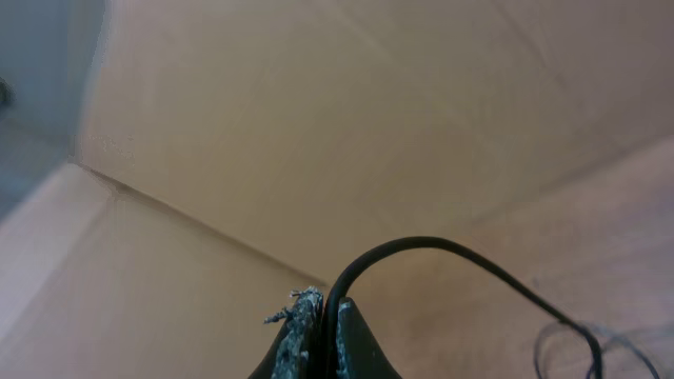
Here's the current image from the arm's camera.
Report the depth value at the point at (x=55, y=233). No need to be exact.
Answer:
Roughly 812 mm
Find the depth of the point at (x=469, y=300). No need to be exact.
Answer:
Roughly 654 mm
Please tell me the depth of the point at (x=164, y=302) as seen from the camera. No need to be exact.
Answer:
Roughly 870 mm
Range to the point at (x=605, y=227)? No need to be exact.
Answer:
Roughly 514 mm
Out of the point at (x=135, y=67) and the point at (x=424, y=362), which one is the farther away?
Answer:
The point at (x=424, y=362)
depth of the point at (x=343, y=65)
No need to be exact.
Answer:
Roughly 505 mm
